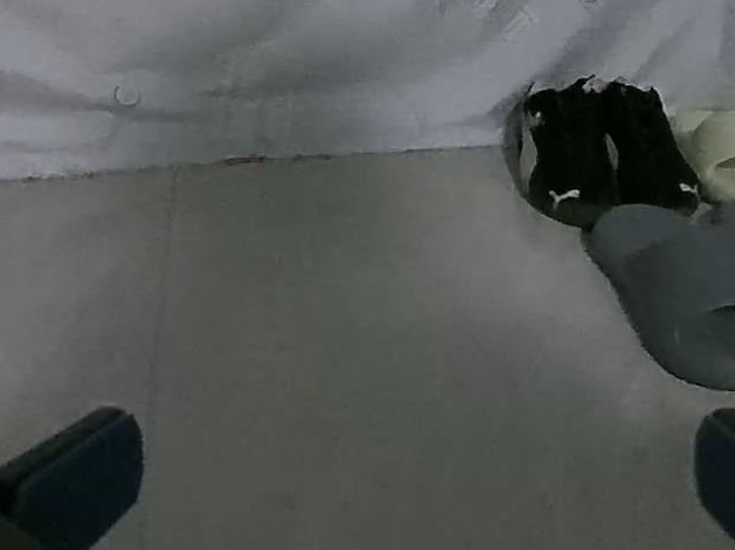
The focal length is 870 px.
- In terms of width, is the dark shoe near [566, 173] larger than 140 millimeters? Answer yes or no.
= no
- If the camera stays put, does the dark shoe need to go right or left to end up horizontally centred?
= left
